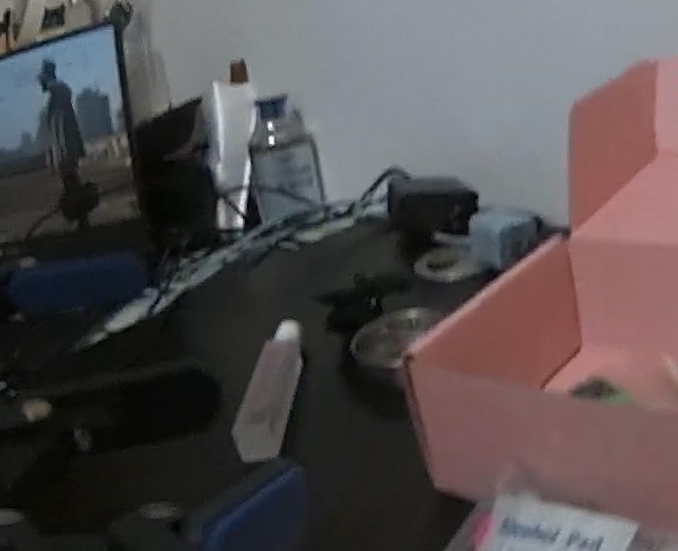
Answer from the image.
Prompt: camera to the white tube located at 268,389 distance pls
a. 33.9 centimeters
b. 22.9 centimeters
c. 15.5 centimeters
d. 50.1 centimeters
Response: a

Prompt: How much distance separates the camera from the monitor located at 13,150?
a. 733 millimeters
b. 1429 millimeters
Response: a

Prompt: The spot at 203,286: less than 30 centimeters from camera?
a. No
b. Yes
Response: a

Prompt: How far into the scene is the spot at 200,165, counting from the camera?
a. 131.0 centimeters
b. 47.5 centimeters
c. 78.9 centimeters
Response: c

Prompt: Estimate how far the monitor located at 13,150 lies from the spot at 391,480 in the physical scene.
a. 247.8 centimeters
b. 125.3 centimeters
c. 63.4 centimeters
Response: c

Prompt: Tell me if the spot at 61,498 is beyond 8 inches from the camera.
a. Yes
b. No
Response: a

